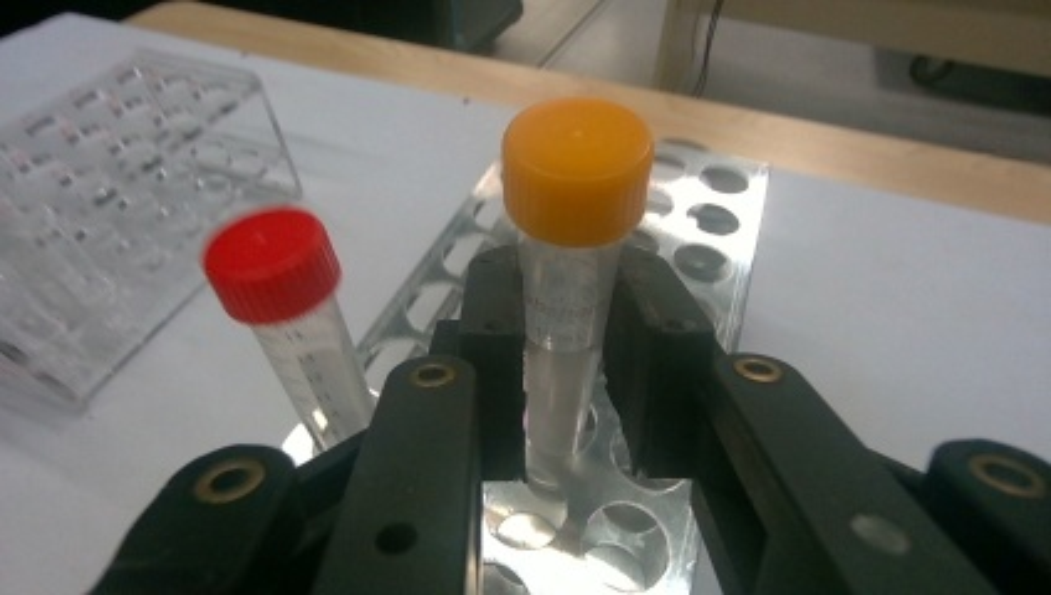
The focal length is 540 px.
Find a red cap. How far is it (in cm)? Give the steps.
Position in the image: (271, 266)
Endpoints: (215, 290), (329, 241)
Size in pixels = √((329 − 215)² + (290 − 241)²) = 124 px
Physical size ≈ 2.0 cm
Depth = focal length × physical size ÷ size in pixels = 540 × 2.0 ÷ 124 = 8.7 cm
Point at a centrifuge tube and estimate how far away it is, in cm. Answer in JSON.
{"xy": [578, 142], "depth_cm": 6.2}
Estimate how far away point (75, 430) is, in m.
0.22
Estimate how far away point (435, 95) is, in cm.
39.0
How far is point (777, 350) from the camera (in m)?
0.24
